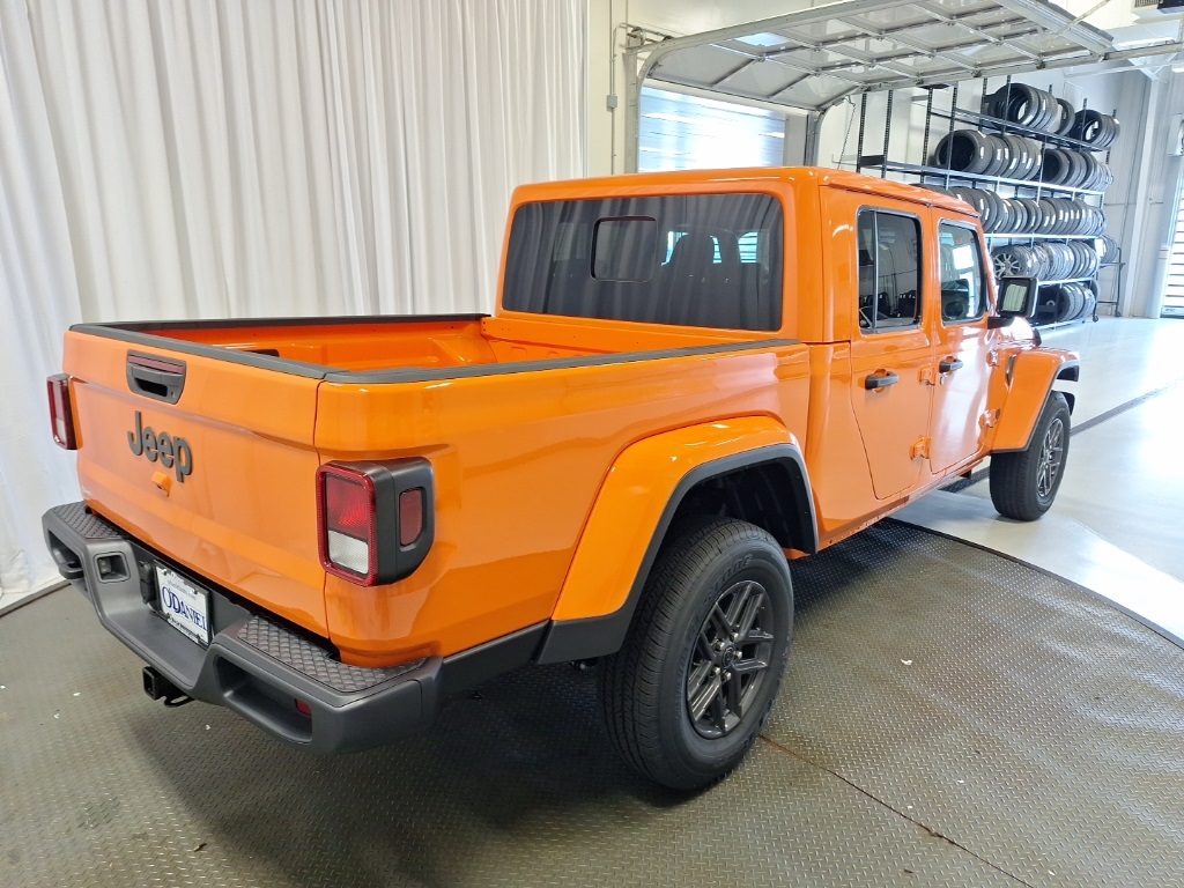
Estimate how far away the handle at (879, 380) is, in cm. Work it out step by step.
Endpoints: (864, 381), (898, 381)
Physical span ≈ 13.7 cm
Span in the image = 898 - 864 = 34 px
Focal length ≈ 790 px
Distance = focal length * physical span / span in the image = 790 * 13.7 / 34 = 318.3 cm
